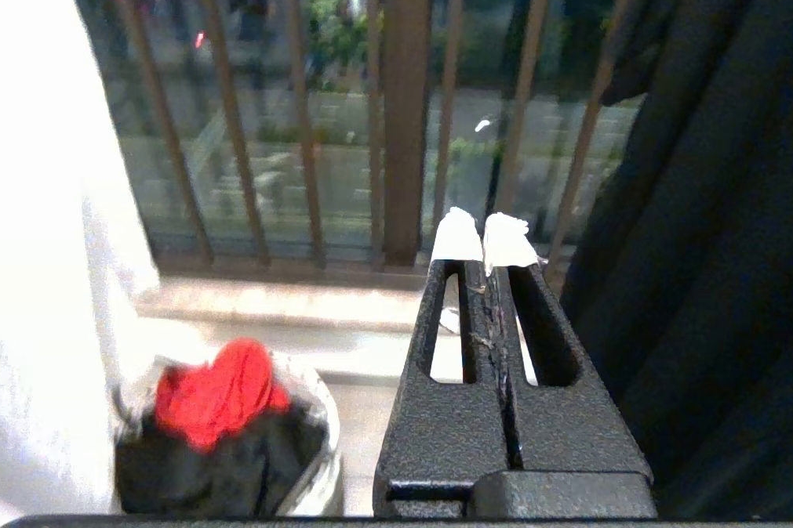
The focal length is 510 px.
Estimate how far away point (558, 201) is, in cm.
103.9
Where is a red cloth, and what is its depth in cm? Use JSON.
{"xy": [216, 396], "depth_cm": 84.2}
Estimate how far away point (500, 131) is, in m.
0.939
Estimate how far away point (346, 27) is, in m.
0.836
